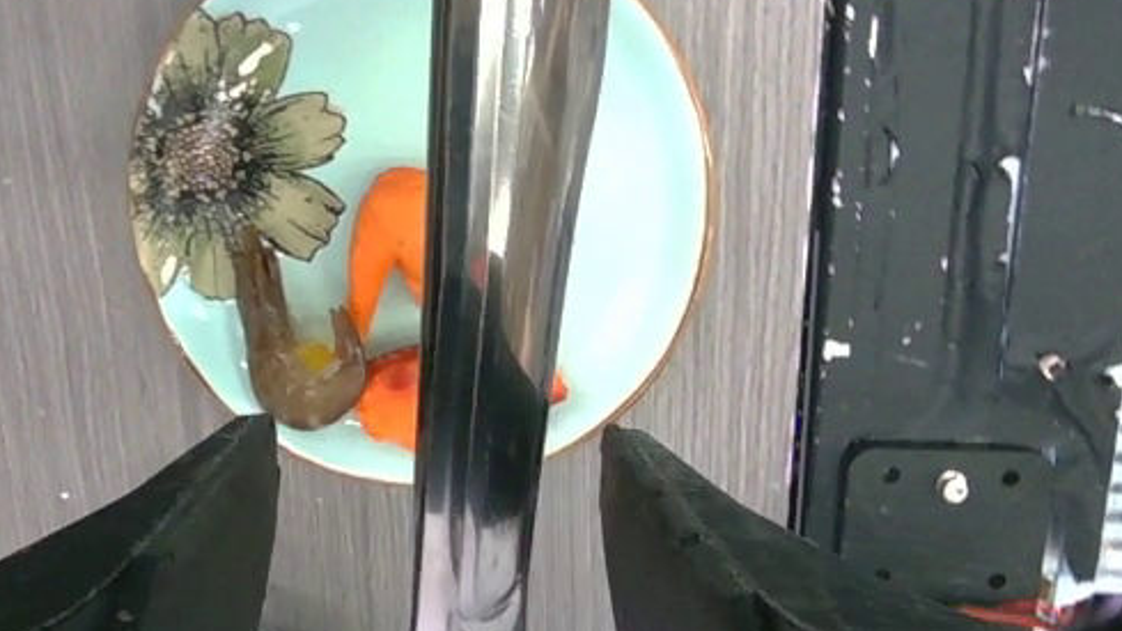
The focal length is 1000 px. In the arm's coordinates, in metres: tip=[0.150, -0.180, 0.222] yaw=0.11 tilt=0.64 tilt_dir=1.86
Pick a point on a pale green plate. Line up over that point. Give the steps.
Pale green plate: at (627, 63)
Going straight down, the gripper lands at: (525, 228)
Gap right in the picture ~ 0.032 m
Gap up in the picture ~ 0.057 m
Picture right, in the arm's axes = (cos(yaw), sin(yaw)) = (cos(0.11), sin(0.11)) = (0.994, 0.110)
Picture up, in the arm's axes = (-sin(yaw), cos(yaw)) = (-0.110, 0.994)
Move = gap right * picture right + gap up * picture up = 0.032 * (0.994, 0.110) + 0.057 * (-0.110, 0.994) = (0.026, 0.060) m
Goal = tip + move = (0.150, -0.180) + (0.026, 0.060) = (0.176, -0.120) m
Distance to move = sqrt(0.026**2 + 0.060**2) = 0.065 m
Already lined up (within 0.02 m)? 0.065 >= 0.02, so no
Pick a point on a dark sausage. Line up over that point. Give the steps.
Dark sausage: at (283, 352)
Going straight down, the gripper lands at: (525, 228)
Gap right in the picture ~ -0.084 m
Gap up in the picture ~ -0.043 m
Picture right, in the arm's axes = (cos(yaw), sin(yaw)) = (cos(0.11), sin(0.11)) = (0.994, 0.110)
Picture up, in the arm's axes = (-sin(yaw), cos(yaw)) = (-0.110, 0.994)
Move = gap right * picture right + gap up * picture up = -0.084 * (0.994, 0.110) + (-0.043) * (-0.110, 0.994) = (-0.079, -0.052) m
Goal = tip + move = (0.150, -0.180) + (-0.079, -0.052) = (0.071, -0.232) m
Distance to move = sqrt((-0.079)**2 + (-0.052)**2) = 0.095 m
Already lined up (within 0.02 m)? 0.095 >= 0.02, so no
